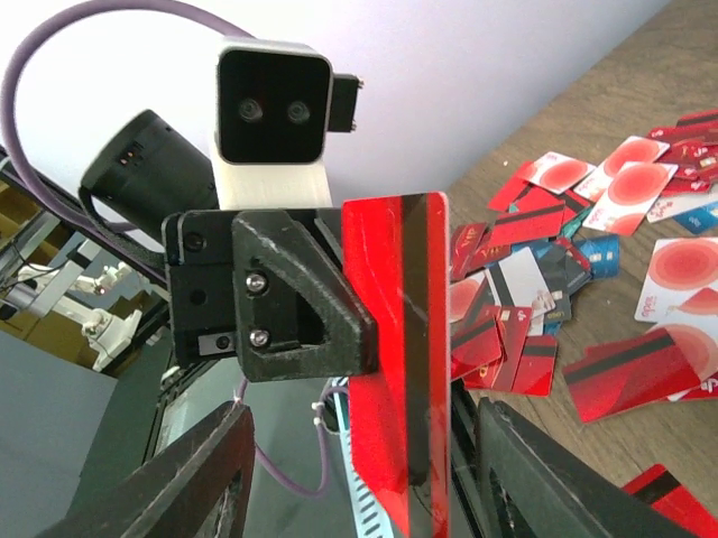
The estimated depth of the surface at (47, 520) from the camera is 270 cm.
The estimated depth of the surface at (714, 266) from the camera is 35 cm.
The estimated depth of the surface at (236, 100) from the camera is 16 cm.
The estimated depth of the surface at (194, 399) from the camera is 81 cm.
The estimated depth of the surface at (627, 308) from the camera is 37 cm.
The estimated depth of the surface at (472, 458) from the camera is 38 cm.
